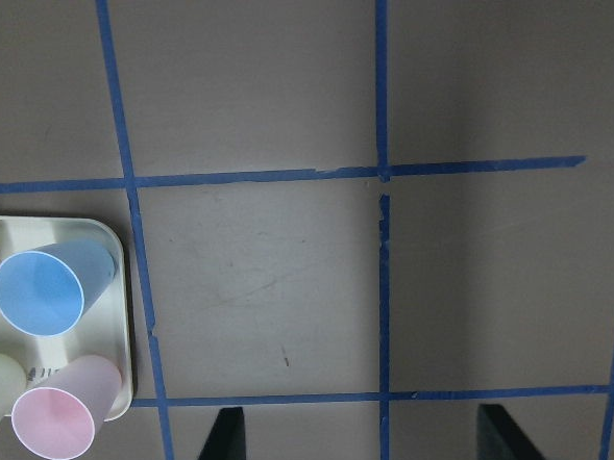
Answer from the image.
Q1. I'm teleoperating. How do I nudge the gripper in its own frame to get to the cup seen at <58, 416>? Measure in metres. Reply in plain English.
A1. Move 0.277 m left, 0.143 m down and 0.304 m forward.

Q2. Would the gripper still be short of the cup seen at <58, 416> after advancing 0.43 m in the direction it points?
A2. No.

